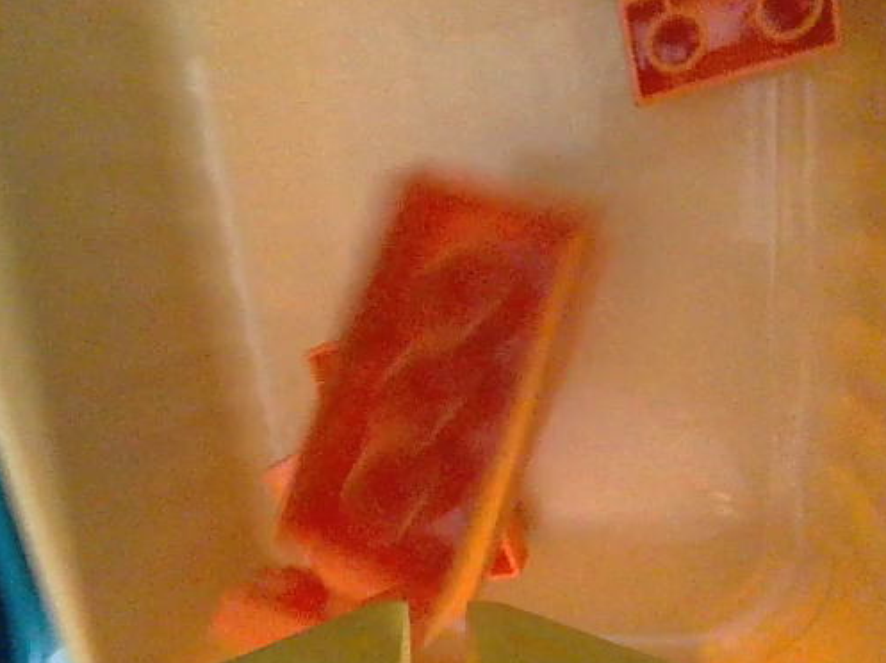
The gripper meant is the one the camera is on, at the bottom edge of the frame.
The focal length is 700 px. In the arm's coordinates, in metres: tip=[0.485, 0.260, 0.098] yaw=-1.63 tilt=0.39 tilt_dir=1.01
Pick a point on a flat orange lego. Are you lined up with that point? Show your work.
Flat orange lego: at (443, 396)
Going straight down, the gripper lands at: (544, 443)
Gap right in the picture ~ -0.012 m
Gap up in the picture ~ 0.021 m
Picture right, in the arm's axes = (cos(yaw), sin(yaw)) = (cos(-1.63), sin(-1.63)) = (-0.059, -0.998)
Picture up, in the arm's axes = (-sin(yaw), cos(yaw)) = (0.998, -0.059)
Move = gap right * picture right + gap up * picture up = -0.012 * (-0.059, -0.998) + 0.021 * (0.998, -0.059) = (0.022, 0.011) m
Goal = tip + move = (0.485, 0.260) + (0.022, 0.011) = (0.507, 0.271) m
Length of the move = sqrt(0.022**2 + 0.011**2) = 0.025 m
Lined up (within 0.02 m)? 0.025 >= 0.02, so no
